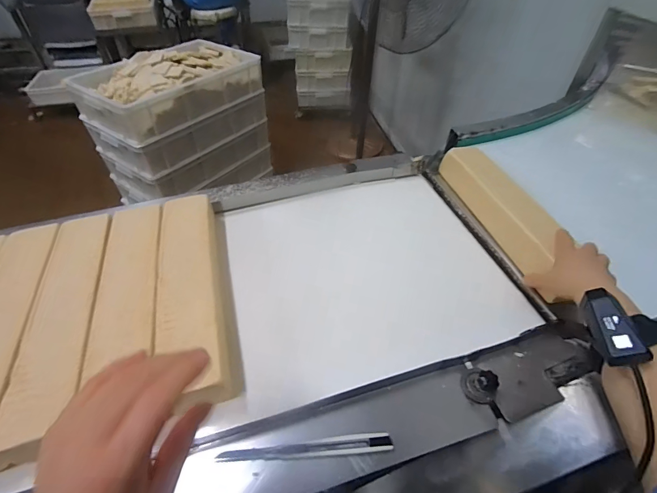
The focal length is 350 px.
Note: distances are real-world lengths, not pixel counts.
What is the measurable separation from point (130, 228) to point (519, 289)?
0.62m

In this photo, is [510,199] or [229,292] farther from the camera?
[510,199]

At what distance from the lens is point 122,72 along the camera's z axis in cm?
127.9

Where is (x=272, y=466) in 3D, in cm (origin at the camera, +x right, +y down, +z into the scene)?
(-6.2, 24.2, 38.1)

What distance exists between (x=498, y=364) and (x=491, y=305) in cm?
13.4

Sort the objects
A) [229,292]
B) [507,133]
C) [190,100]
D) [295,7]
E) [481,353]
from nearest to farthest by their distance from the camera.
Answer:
[481,353]
[229,292]
[507,133]
[190,100]
[295,7]

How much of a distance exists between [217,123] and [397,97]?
1139 mm

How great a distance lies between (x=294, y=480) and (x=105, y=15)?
2.62 meters

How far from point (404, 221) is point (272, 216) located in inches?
10.34

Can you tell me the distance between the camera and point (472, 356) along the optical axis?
45.3cm

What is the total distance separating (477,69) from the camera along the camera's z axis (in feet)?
4.42

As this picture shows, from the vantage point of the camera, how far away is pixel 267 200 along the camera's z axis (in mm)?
687

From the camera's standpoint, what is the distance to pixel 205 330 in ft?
1.41

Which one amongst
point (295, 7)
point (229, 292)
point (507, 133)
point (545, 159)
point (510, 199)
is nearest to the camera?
point (229, 292)

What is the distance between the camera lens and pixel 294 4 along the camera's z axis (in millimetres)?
1956

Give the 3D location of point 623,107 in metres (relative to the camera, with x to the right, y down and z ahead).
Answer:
(0.739, -0.348, 0.865)

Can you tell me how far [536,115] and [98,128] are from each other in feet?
4.55

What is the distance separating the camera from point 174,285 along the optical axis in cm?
47.9

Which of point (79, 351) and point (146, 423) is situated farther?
point (79, 351)

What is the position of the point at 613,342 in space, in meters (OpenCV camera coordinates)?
(0.257, 0.087, 0.313)

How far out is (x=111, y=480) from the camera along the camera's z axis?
175 mm

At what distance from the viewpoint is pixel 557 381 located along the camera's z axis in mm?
431

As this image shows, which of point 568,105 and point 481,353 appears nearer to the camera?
point 481,353
